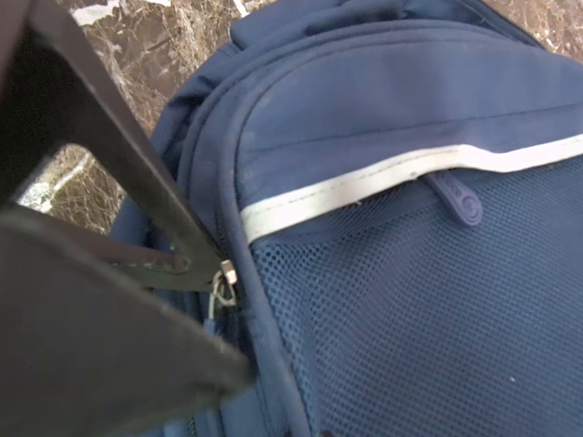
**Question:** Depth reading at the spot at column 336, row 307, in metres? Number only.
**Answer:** 0.104

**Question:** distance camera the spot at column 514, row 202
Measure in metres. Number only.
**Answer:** 0.138

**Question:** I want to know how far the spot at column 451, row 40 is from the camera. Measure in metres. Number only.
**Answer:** 0.151

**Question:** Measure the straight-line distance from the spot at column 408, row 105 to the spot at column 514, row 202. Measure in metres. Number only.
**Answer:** 0.059

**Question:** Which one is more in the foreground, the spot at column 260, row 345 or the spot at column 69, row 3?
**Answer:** spot at column 260, row 345

